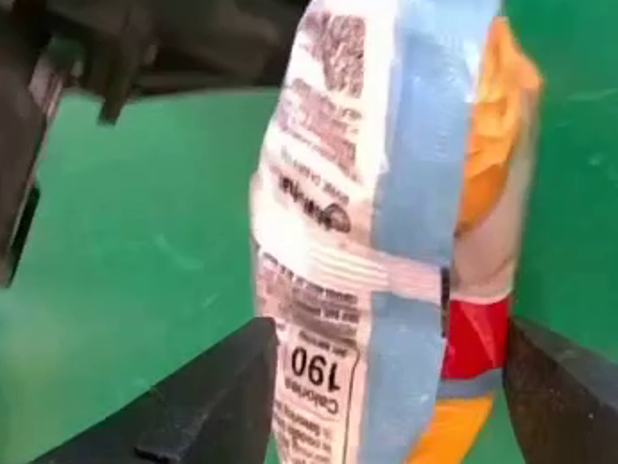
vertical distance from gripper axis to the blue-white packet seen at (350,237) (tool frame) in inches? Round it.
1 inch up
